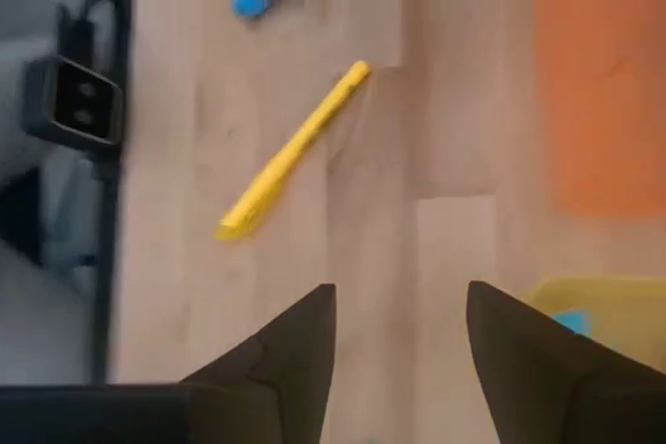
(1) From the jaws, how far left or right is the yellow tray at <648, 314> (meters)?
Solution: 0.122 right
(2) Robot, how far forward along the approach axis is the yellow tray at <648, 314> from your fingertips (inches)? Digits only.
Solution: 2.7
